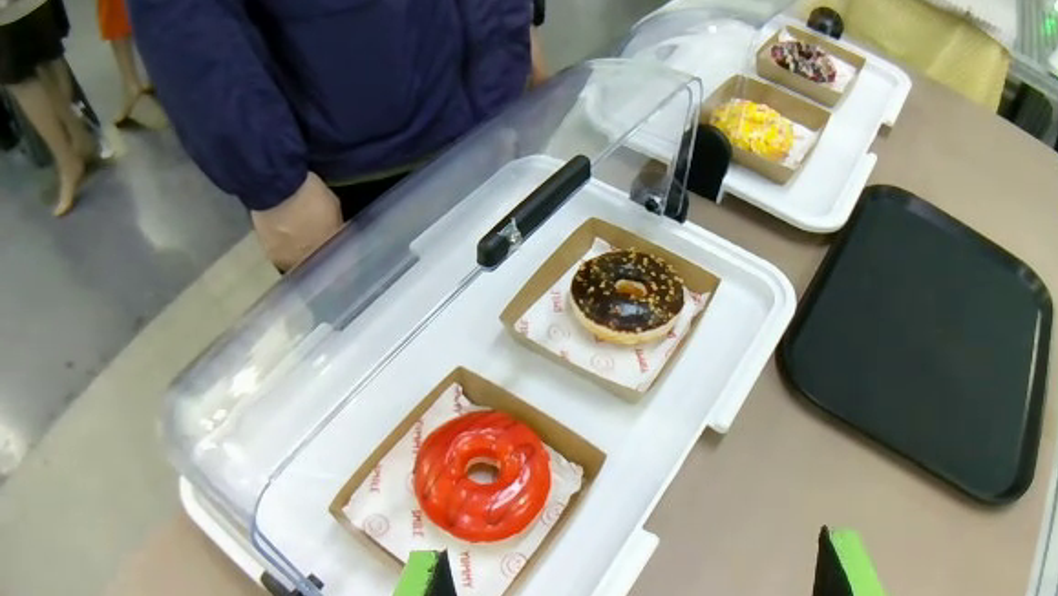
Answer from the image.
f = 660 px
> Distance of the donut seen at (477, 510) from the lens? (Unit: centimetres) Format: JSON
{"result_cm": 40.6}
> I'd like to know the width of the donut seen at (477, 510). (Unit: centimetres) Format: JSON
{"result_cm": 8.9}
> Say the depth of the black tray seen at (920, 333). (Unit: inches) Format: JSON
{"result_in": 23.0}
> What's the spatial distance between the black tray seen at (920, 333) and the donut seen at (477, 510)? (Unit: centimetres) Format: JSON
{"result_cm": 44.7}
